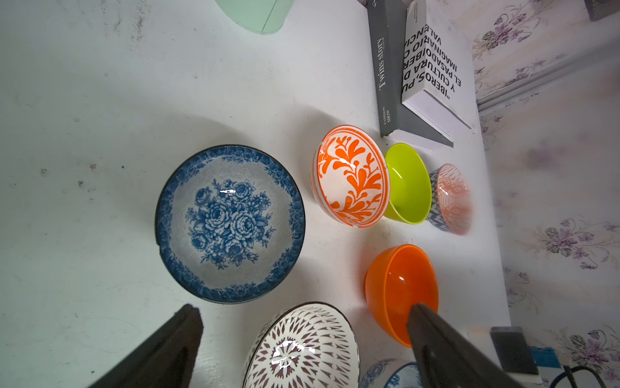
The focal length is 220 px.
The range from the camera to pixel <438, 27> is 0.398 metres.
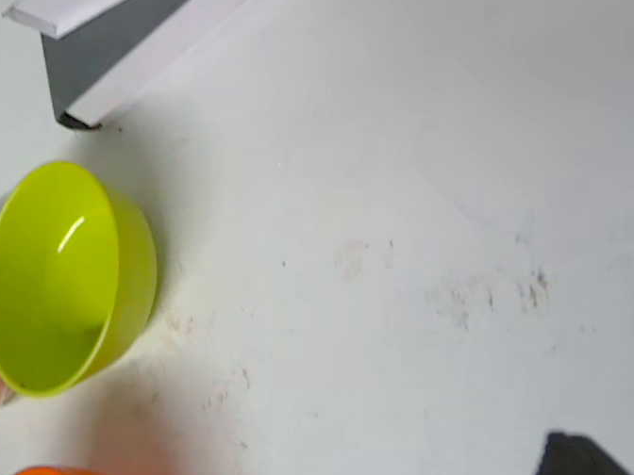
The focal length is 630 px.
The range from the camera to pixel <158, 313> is 0.351 metres.
